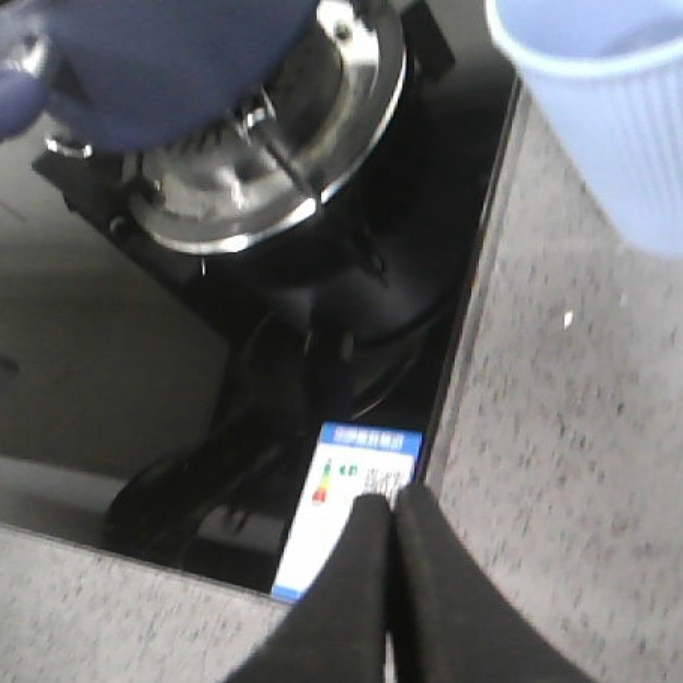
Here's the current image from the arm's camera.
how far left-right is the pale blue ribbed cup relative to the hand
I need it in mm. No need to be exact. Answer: 68 millimeters right
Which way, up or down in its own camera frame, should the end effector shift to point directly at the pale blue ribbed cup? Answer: Up
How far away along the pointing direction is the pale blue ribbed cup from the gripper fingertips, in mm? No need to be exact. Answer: About 98 millimeters
